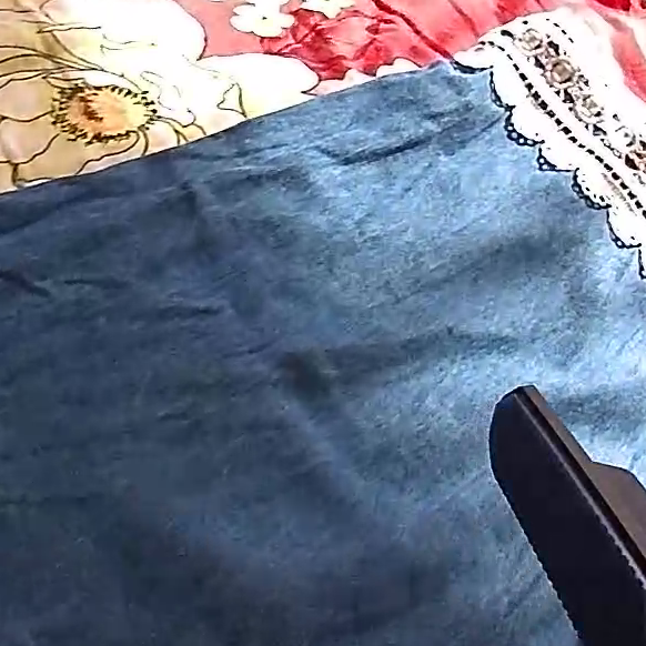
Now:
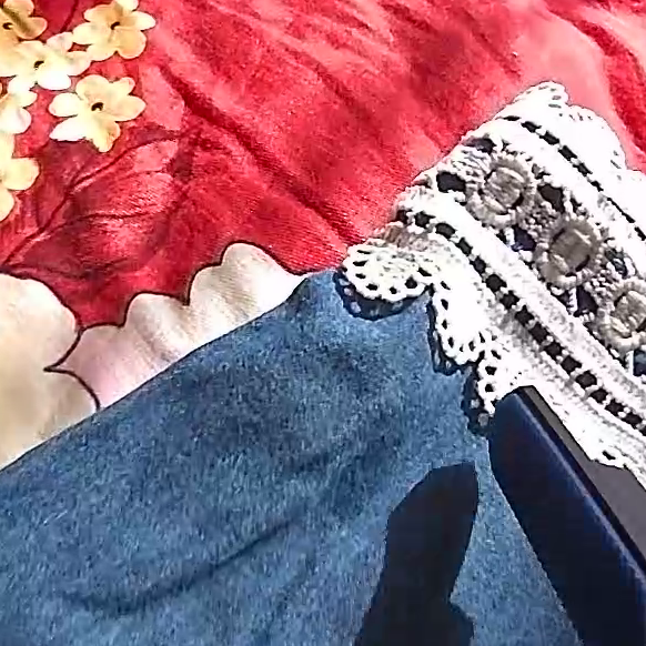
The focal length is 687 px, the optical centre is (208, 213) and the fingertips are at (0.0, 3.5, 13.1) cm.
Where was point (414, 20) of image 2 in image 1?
out of view
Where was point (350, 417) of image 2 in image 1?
[452, 102]
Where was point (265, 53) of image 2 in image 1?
out of view
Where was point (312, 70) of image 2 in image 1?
out of view
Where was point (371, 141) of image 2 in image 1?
[470, 30]
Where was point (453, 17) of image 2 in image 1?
out of view
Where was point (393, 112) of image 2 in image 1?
[483, 21]
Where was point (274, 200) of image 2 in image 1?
[419, 46]
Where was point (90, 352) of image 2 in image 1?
[325, 88]
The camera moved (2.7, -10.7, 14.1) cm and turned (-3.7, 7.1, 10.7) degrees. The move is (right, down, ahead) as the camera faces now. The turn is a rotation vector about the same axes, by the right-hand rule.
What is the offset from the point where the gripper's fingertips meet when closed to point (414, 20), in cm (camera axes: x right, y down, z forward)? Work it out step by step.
Match in image 1: out of view, so can't triangulate
Estimated depth ≈ 18.9 cm
Right of the camera ≈ 6.0 cm
Down from the camera ≈ -5.6 cm
Offset = (right, down, depth) − fingertips = (6.0, -5.6, 18.9) − (0.0, 3.5, 13.1) = (6.0, -9.1, 5.8) cm
Between the fingers? no
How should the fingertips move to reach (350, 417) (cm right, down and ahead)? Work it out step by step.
Match in image 1: (452, 102)
Lens distortion: noticeable, but triangulation still works here
Corrected for the turn = (452, 102) rotated by (3.7, -7.1, -10.7) degrees = (335, 26)
Disparity in y = 26 − 417 = -391 px
Pixels from centre = 26 − 213 = -187 px
Depth = (focal length × move down − pixels from centre × move ahead) / disparity = (687 × (-10.7) − (-187) × 14.1) / (-391) = (-7350.9 − (-2636.7)) / (-391) = -4714.2 / (-391) = 12.1 cm
Right of the camera ≈ 2.6 cm
Down from the camera ≈ 3.7 cm
Offset = (right, down, depth) − fingertips = (2.6, 3.7, 12.1) − (0.0, 3.5, 13.1) = (2.6, 0.2, -1.0) cm
Between the fingers? maybe
